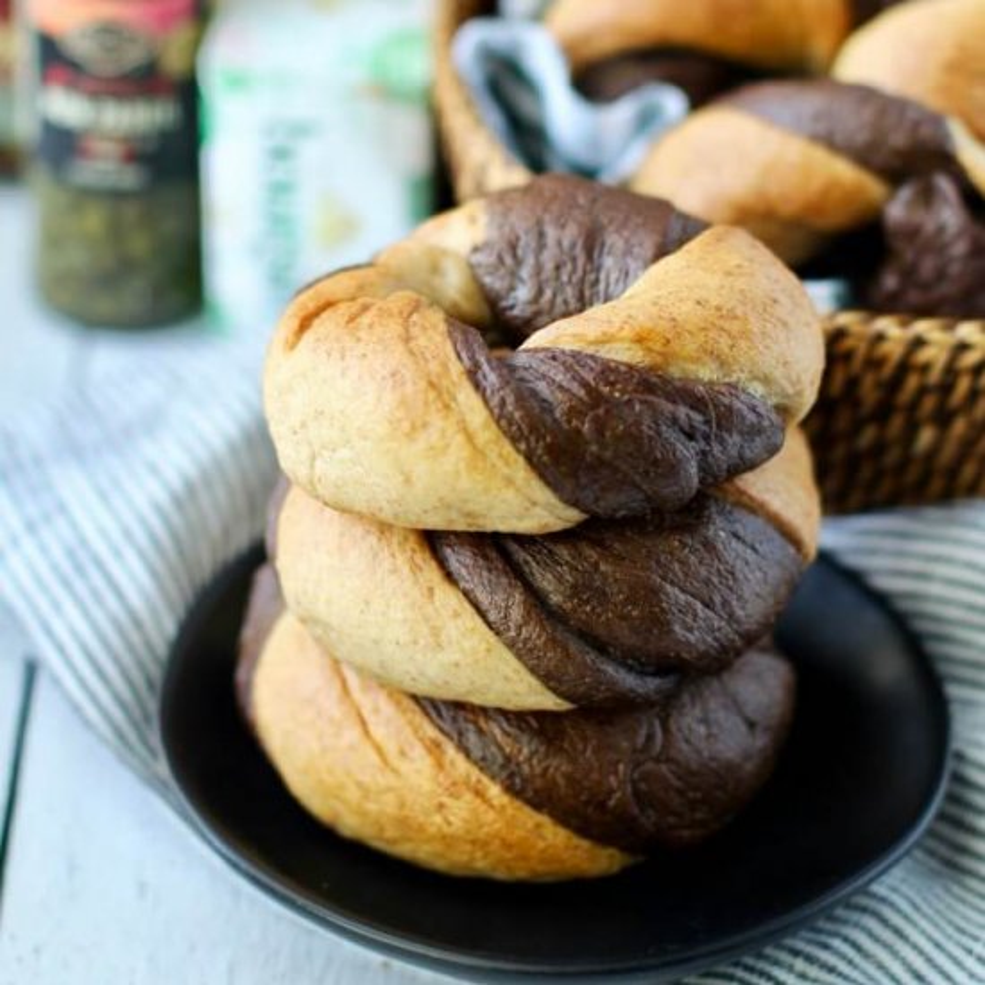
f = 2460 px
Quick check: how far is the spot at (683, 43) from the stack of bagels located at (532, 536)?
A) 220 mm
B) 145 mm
A) 220 mm
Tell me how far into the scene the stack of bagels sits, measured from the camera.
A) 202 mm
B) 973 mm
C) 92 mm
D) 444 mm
D) 444 mm
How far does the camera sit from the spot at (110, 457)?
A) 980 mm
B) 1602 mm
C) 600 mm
C) 600 mm
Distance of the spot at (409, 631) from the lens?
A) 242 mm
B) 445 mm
B) 445 mm
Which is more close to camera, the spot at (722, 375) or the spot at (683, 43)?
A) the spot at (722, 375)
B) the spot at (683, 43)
A) the spot at (722, 375)
